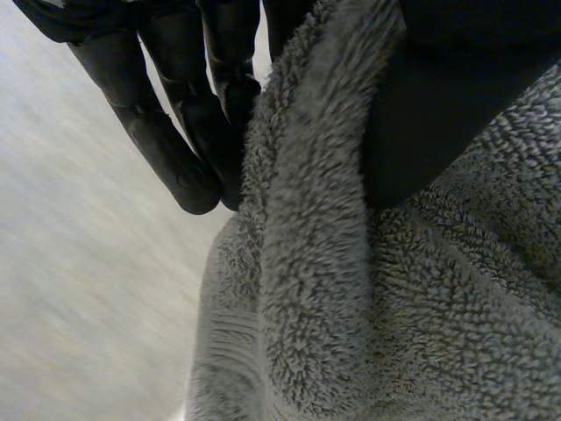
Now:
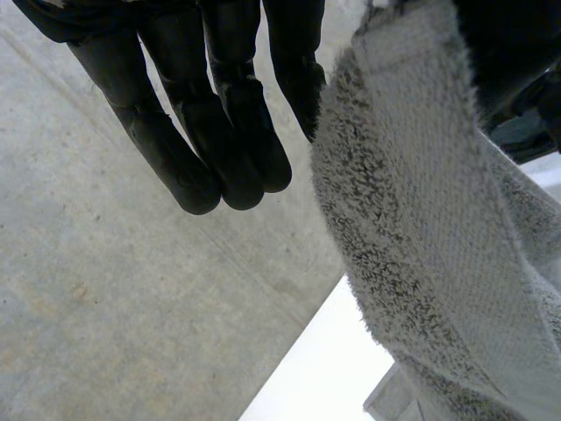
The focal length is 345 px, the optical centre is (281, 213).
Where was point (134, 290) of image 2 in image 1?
[63, 223]
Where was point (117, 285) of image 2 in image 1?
[39, 211]
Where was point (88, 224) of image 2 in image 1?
[15, 120]
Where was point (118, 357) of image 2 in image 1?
[19, 310]
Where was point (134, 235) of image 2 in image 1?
[79, 150]
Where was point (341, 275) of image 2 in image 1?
hidden
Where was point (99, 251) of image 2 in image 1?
[24, 159]
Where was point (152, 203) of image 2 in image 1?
[114, 115]
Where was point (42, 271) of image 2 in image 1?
out of view
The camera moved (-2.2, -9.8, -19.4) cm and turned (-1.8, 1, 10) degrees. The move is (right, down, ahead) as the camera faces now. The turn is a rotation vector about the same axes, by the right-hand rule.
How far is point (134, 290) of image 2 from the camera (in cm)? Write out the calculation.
In image 1: (63, 223)
Lens distortion: small
With the camera's turn undone = (63, 223) rotated by (1.8, -1, -10) degrees = (59, 251)
Shift in x = 59 - 134 = -75 px
Pixels from centre = 59 - 281 = -222 px
Depth = (focal length * move right - pixels from centre * move ahead) / shift = (345 * (-2.2) - (-222) * (-19.4)) / (-75) = (-759 - 4306.8) / (-75) = -5065.8 / (-75) = 67.5 cm
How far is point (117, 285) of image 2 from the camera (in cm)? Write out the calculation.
In image 1: (39, 211)
Lens distortion: small
With the camera's turn undone = (39, 211) rotated by (1.8, -1, -10) degrees = (33, 243)
Shift in x = 33 - 117 = -84 px
Pixels from centre = 33 - 281 = -248 px
Depth = (focal length * move right - pixels from centre * move ahead) / shift = (345 * (-2.2) - (-248) * (-19.4)) / (-84) = (-759 - 4811.2) / (-84) = -5570.2 / (-84) = 66.3 cm
